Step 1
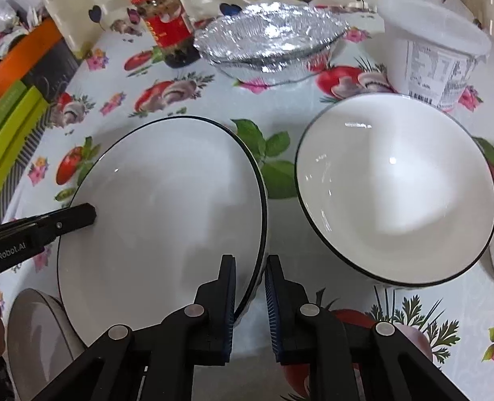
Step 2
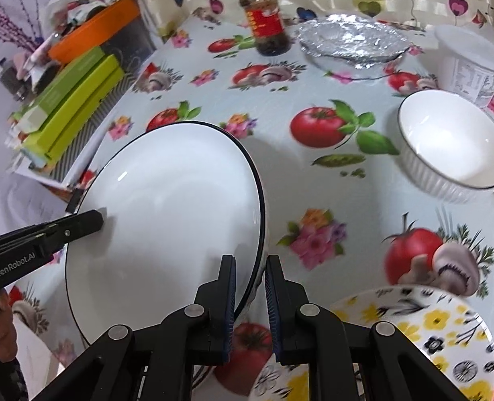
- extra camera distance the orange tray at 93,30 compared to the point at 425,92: 22.3 centimetres
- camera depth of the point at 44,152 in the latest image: 37.1 centimetres
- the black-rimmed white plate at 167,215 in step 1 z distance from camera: 17.4 centimetres
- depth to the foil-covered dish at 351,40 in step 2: 33.9 centimetres
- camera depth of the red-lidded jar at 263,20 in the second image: 32.4 centimetres
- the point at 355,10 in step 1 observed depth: 31.2 centimetres
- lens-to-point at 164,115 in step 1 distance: 27.3 centimetres
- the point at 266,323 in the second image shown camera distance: 18.7 centimetres
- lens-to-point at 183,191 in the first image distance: 17.6 centimetres
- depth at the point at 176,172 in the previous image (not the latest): 18.1 centimetres
